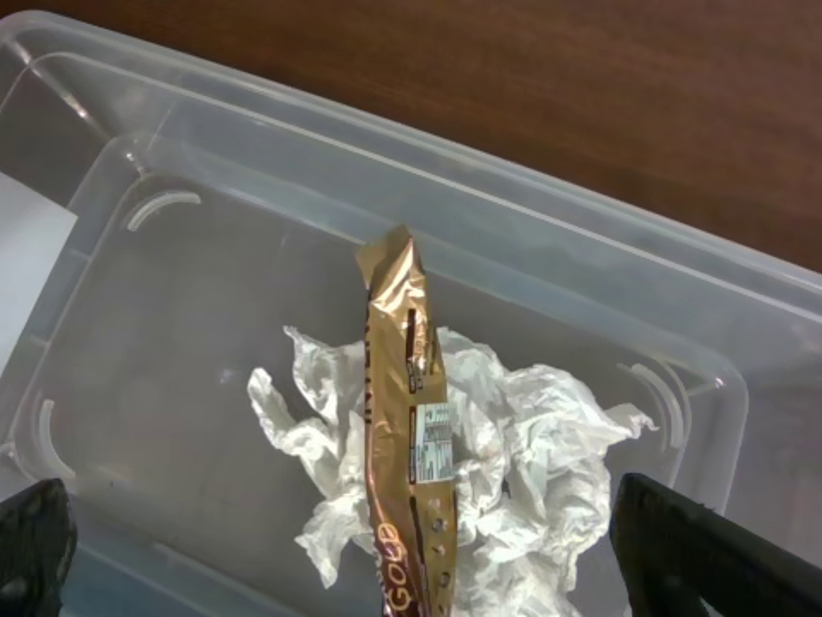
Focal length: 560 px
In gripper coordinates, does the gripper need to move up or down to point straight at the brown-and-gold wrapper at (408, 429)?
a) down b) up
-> a
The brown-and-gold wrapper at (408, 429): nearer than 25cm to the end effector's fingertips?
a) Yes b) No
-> a
